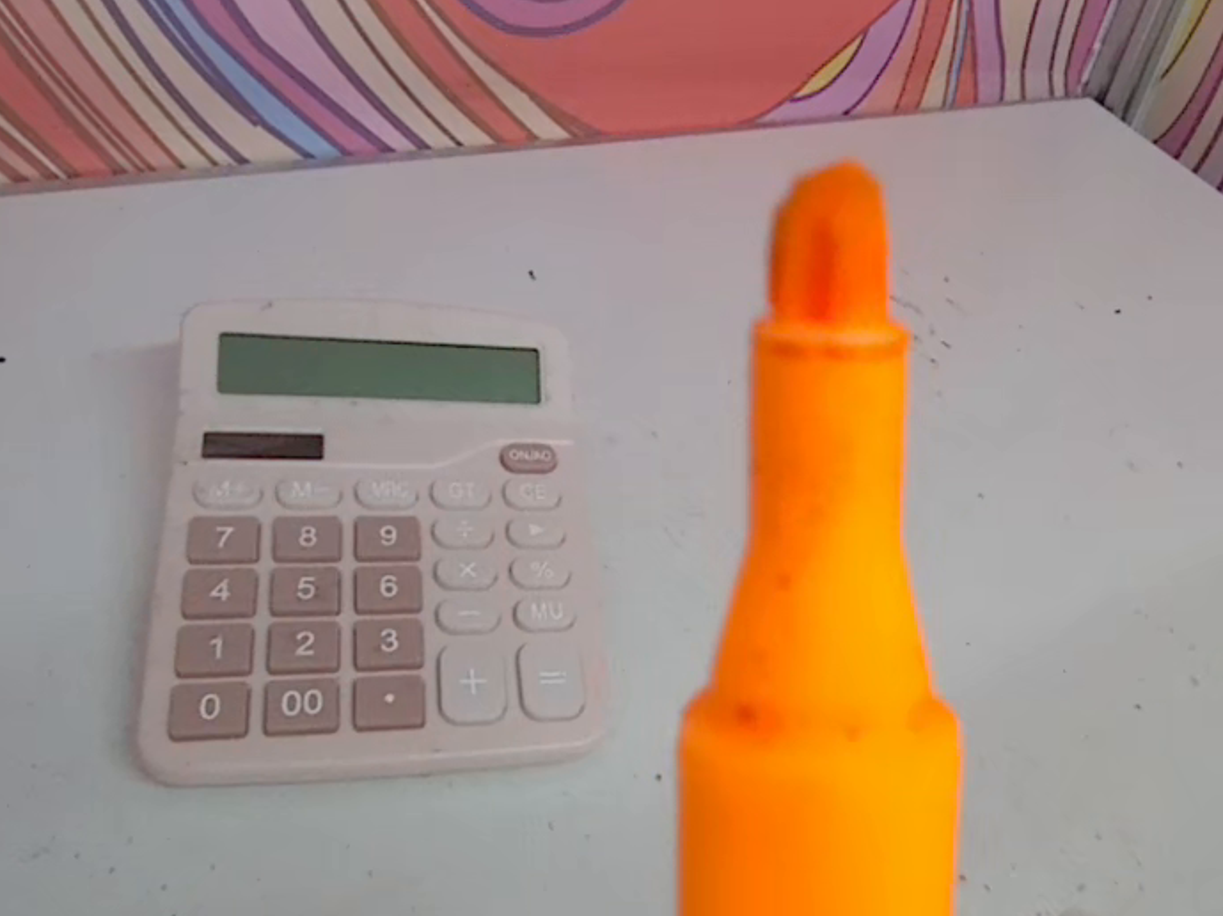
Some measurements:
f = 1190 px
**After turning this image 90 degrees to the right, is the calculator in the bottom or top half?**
top

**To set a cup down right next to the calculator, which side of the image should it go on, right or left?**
left

